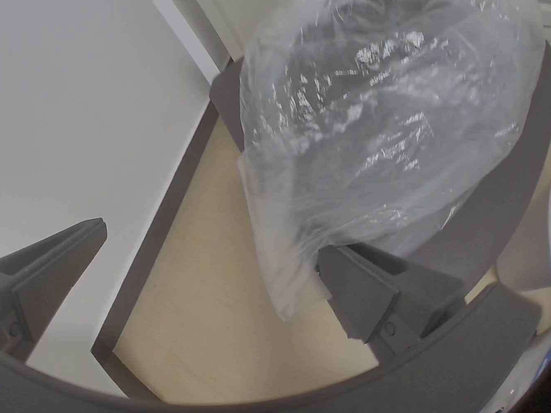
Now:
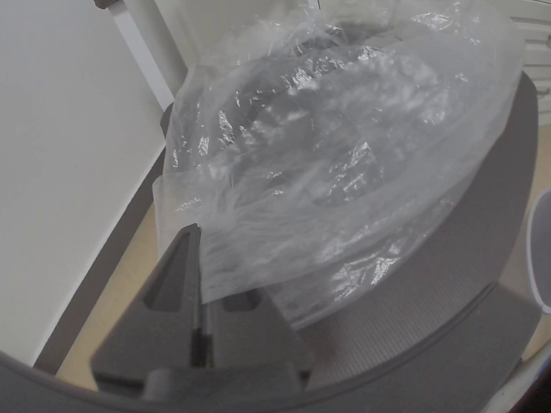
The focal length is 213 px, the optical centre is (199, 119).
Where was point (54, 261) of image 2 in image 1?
[113, 231]
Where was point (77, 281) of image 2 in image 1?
[134, 248]
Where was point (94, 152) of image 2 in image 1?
[139, 127]
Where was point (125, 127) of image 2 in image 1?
[165, 100]
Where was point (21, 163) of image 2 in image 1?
[74, 146]
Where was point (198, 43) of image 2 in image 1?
[229, 10]
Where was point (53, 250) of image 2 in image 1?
[112, 222]
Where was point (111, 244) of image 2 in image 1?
[162, 211]
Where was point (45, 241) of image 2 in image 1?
[104, 214]
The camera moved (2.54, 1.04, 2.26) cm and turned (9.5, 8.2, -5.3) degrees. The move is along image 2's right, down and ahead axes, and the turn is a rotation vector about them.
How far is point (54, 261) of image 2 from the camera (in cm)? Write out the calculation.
Match in image 1: (113, 231)
Lens distortion: too large to triangulate
Depth ≈ 42.9 cm
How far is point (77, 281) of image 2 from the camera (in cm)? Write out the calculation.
Match in image 1: (134, 248)
Lens distortion: too large to triangulate
Depth ≈ 46.8 cm
